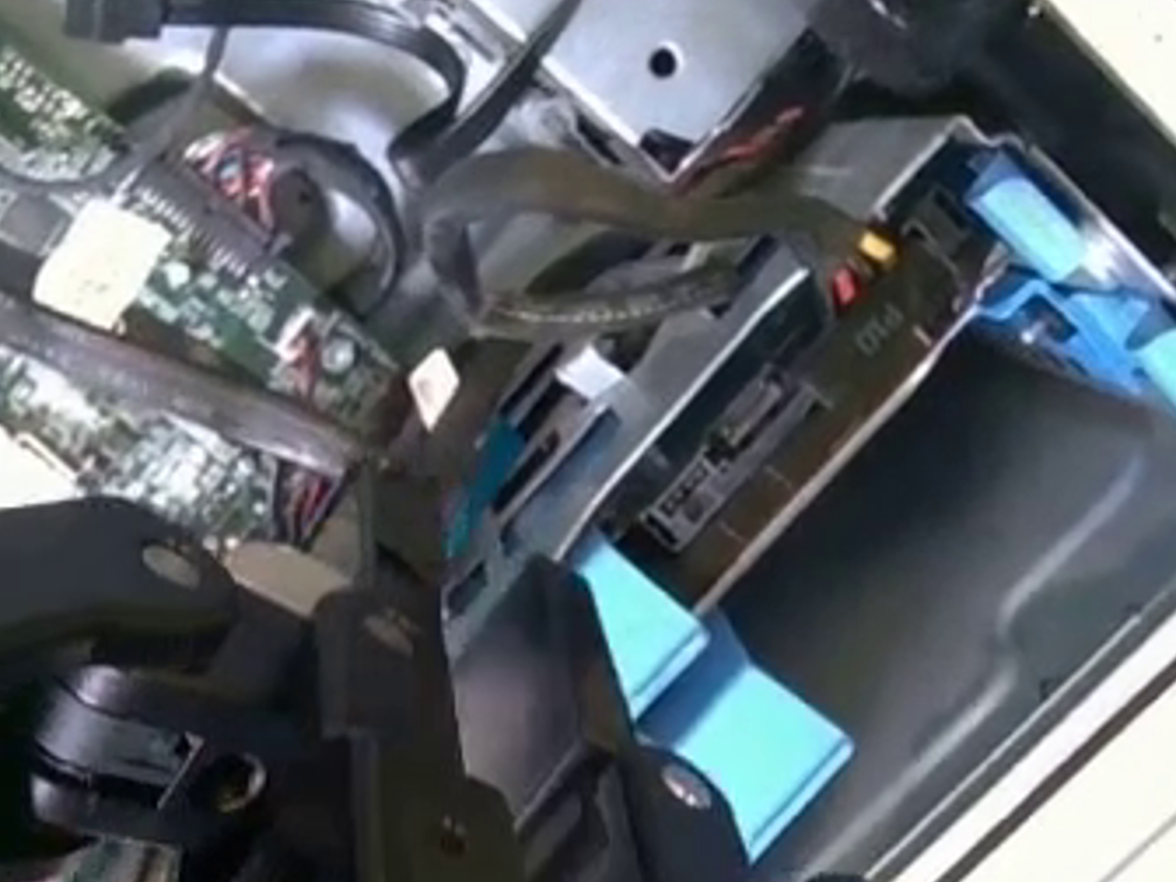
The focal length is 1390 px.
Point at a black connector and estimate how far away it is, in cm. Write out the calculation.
Position in the image: (113, 8)
Edge pixels: (68, 3), (166, 3)
Size in the image = 166 − 68 = 98 px
Physical size ≈ 1.9 cm
Depth = focal length × physical size / size in the image = 1390 × 1.9 / 98 = 26.9 cm
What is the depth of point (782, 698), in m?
0.20
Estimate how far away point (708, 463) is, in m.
0.20
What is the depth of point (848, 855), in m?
0.22
